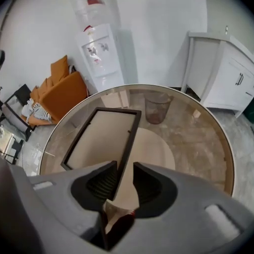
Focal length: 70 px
### For this image, determine the depth of the orange chair located at [60, 91]. Use inches. Leave out the unit.
23.7

### Pixel [145, 131] and the orange chair located at [60, 91]: distance (inches)? Leave out the unit.
37.1

### Can you tell how far pixel [162, 59] is from the camera (inches)? Leave out the unit.
25.2

### What is the distance between the camera and pixel [120, 62] (inches)? Leave out the unit.
21.3

### Say whether pixel [70, 63] is located less than 10 inches from the camera that shot this.
no

